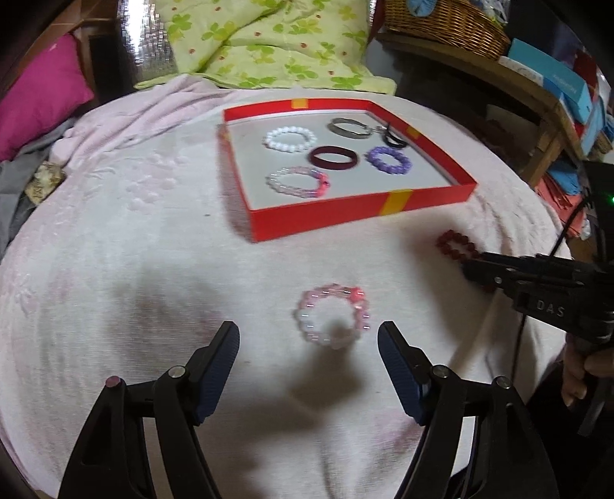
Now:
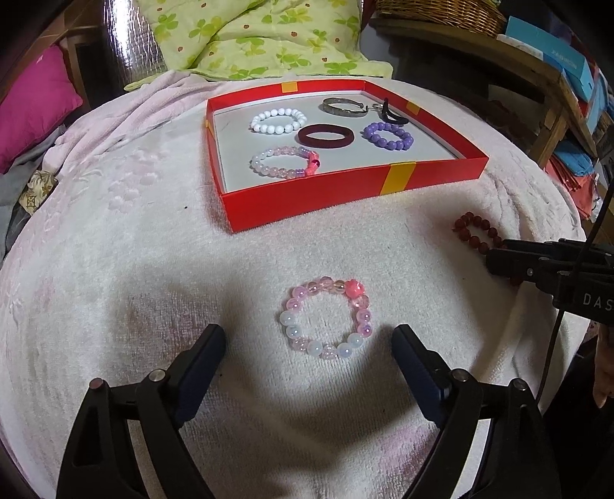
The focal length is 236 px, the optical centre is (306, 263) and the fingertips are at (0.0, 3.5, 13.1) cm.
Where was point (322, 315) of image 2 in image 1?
[331, 314]
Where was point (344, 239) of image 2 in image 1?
[349, 253]
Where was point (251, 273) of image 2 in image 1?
[272, 277]
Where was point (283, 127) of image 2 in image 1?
[295, 146]
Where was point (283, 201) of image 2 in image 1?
[299, 218]
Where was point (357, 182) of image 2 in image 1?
[361, 205]
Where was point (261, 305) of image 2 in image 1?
[281, 304]
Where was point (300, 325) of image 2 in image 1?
[313, 321]
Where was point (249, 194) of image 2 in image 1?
[273, 212]
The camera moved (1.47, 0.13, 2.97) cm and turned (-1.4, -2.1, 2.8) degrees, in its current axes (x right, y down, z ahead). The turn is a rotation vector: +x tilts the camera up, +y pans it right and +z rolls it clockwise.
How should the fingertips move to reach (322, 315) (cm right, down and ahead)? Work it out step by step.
In image 1: (331, 314)
Lens distortion: small
Corrected for the turn = (331, 314) rotated by (1.4, 2.1, -2.8) degrees = (342, 307)
Disparity in x = 342 - 322 = 20 px
Pixels from centre = 342 - 306 = 36 px
Depth = (focal length × move right - pixels from centre × move ahead) / disparity = (236 × 1.47 - 36 × 2.97) / 20 = (346.92 - 106.92) / 20 = 240 / 20 = 12.0 cm
Right of the camera = (x - centre x) × depth / focal length = (322 - 306) × 12.0 / 236 = 0.8 cm
Down from the camera = (y - centre y) × depth / focal length = (315 - 263) × 12.0 / 236 = 2.6 cm
From the fingertips = (right, down, depth) - fingertips = (0.8, 2.6, 12.0) - (0.0, 3.5, 13.1) = (0.8, -0.9, -1.1) cm
Between the fingers? maybe
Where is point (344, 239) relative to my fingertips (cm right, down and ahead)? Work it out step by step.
In image 1: (349, 253)
Lens distortion: small
Corrected for the turn = (349, 253) rotated by (1.4, 2.1, -2.8) degrees = (357, 245)
Disparity in x = 357 - 344 = 13 px
Pixels from centre = 357 - 306 = 51 px
Depth = (focal length × move right - pixels from centre × move ahead) / disparity = (236 × 1.47 - 51 × 2.97) / 13 = (346.92 - 151.47) / 13 = 195.45 / 13 = 15.0 cm
Right of the camera = (x - centre x) × depth / focal length = (344 - 306) × 15.0 / 236 = 2.4 cm
Down from the camera = (y - centre y) × depth / focal length = (239 - 263) × 15.0 / 236 = -1.5 cm
From the fingertips = (right, down, depth) - fingertips = (2.4, -1.5, 15.0) - (0.0, 3.5, 13.1) = (2.4, -5.0, 1.9) cm
Between the fingers? no
